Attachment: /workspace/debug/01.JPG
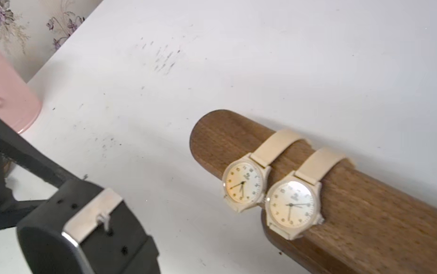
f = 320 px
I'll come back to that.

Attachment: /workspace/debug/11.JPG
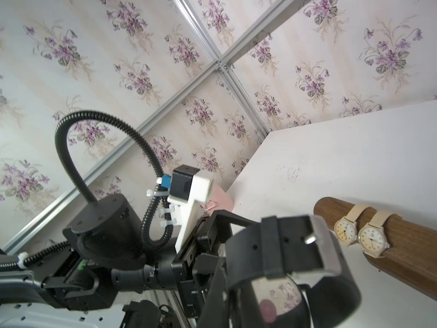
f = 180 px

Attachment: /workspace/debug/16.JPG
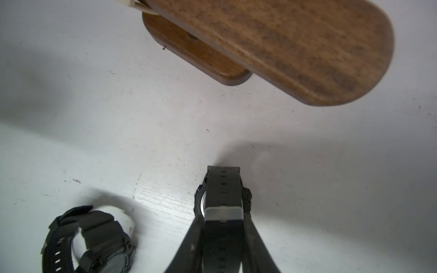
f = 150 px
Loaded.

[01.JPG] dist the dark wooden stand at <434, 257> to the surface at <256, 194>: 95 millimeters.
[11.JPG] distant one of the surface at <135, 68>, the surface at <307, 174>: The surface at <135, 68>.
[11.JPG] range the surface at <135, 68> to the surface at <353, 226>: 763 millimeters.
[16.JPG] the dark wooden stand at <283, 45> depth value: 82 millimeters.
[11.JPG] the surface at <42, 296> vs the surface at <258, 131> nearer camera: The surface at <42, 296>.
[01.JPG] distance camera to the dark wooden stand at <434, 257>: 197 millimeters.
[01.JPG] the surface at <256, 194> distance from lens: 234 millimeters.
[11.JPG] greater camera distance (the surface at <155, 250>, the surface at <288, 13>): The surface at <288, 13>.
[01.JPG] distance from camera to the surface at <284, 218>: 224 millimeters.
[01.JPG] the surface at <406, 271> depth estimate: 197 millimeters.
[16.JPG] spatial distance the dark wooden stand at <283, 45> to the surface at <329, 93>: 34 millimeters.
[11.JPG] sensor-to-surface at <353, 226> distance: 258 millimeters.
